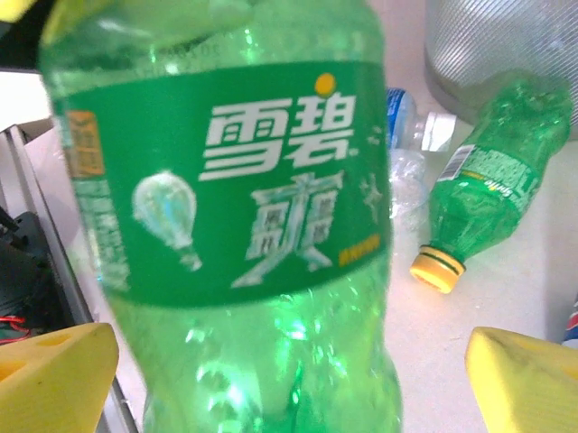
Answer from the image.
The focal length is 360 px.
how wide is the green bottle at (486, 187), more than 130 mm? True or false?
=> false
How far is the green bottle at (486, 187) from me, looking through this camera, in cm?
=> 22.4 cm
